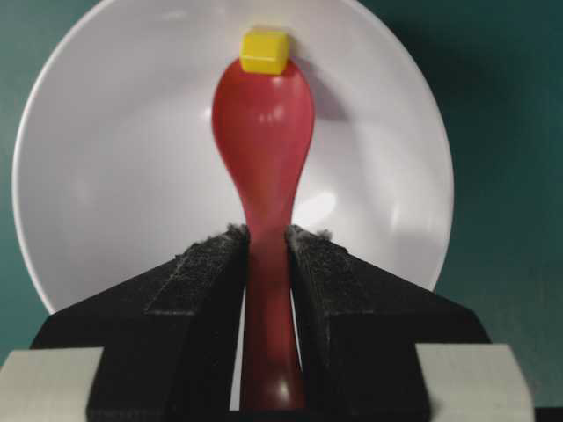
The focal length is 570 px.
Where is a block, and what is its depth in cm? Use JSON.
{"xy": [265, 52], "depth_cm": 18.7}
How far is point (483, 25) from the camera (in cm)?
23.8
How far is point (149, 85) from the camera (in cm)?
23.2
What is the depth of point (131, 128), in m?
0.235
